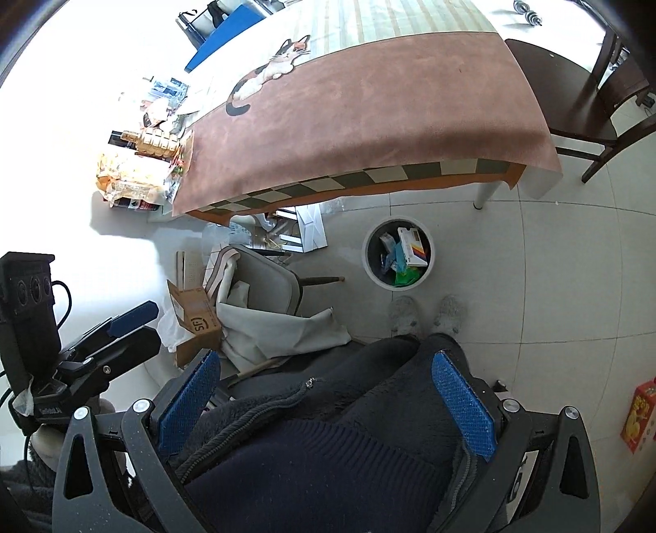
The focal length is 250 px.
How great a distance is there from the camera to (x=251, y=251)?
91.6 cm

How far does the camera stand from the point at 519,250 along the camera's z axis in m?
0.814

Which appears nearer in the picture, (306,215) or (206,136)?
(206,136)

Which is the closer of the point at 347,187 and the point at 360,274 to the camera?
the point at 347,187

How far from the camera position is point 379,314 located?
1.112 meters

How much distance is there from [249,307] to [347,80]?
0.804 m

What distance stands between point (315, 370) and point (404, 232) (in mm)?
557

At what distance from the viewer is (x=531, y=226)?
0.780 metres

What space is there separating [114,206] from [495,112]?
1.126 m

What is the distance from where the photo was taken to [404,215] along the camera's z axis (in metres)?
1.048

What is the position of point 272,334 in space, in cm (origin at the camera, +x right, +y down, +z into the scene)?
(-17.7, 17.9, 83.2)

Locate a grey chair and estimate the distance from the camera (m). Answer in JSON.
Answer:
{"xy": [267, 283], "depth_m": 0.885}

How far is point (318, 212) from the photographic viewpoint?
4.040 ft

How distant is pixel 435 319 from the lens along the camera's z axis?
3.091 ft

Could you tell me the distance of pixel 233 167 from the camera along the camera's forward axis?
0.546m

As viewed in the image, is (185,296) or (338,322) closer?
(185,296)

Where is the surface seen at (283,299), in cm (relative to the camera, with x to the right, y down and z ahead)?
(-14.1, 6.2, 85.2)

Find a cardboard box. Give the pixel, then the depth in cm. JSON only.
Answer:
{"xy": [197, 324], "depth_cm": 75.5}

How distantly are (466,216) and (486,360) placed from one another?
1.966 ft

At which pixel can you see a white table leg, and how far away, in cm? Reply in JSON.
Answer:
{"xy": [485, 194], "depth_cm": 73.4}
